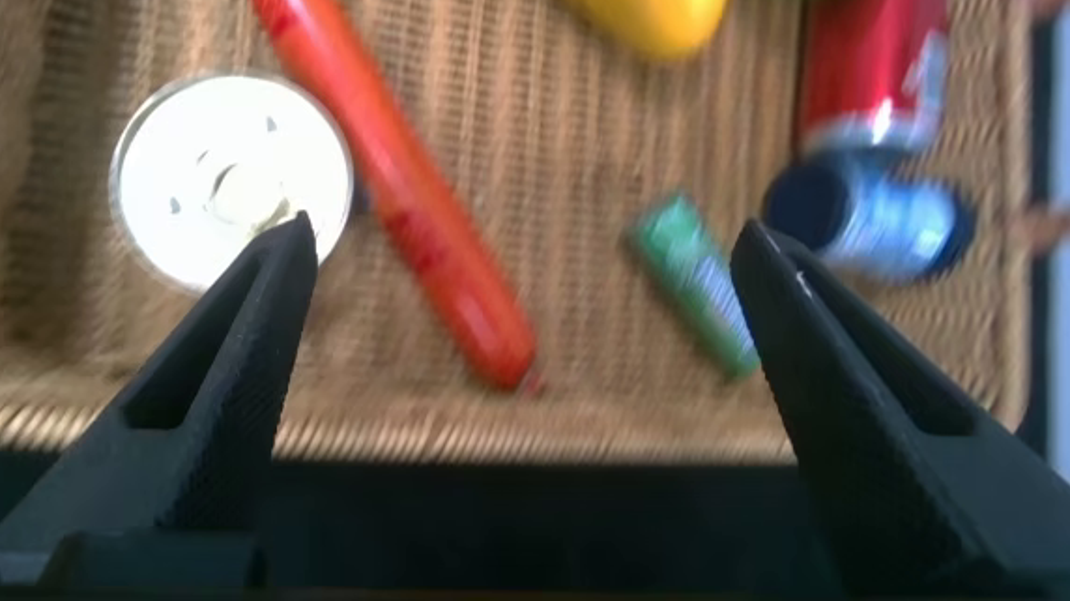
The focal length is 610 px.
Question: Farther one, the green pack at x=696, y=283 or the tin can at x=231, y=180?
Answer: Looks like the green pack.

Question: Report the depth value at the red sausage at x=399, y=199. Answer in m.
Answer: I'd estimate 0.209 m.

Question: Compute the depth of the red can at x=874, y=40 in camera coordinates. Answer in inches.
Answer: Roughly 10.7 in from the viewpoint.

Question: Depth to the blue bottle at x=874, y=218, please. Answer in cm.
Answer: 25.8 cm, roughly.

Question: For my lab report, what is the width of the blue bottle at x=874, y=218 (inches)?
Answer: 1.8 in

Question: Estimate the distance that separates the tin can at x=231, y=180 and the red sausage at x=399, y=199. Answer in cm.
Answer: Best guess: 5.6 cm.

